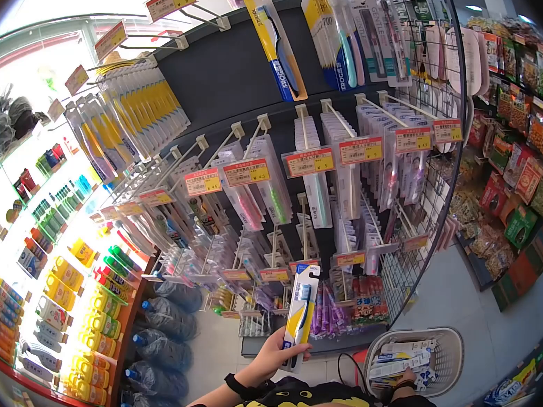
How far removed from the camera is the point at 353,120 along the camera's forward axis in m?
0.52

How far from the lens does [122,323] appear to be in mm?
996

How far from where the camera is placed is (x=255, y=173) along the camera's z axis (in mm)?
337

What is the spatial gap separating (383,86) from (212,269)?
0.75 metres

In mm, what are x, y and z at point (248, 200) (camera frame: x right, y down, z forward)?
(-55, -8, 512)

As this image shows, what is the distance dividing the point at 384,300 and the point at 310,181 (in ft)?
2.86

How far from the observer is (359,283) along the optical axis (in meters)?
1.03

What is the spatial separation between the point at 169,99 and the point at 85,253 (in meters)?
1.15

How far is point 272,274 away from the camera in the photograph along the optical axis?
533mm

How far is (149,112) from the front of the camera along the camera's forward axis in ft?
1.36

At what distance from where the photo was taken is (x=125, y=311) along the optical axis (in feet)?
3.51

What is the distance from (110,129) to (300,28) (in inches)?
21.33

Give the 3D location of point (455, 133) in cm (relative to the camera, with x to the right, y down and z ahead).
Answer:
(31.7, -12.1, 24.9)

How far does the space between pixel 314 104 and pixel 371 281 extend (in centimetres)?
96.4

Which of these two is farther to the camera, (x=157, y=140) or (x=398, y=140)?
(x=157, y=140)

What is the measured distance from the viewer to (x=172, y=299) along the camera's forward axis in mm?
1311

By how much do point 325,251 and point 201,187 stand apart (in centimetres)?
94.3

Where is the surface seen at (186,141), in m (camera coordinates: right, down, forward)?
(-0.261, -0.193, 0.603)

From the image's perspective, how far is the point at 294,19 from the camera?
15.07 inches

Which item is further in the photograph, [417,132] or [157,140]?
[157,140]
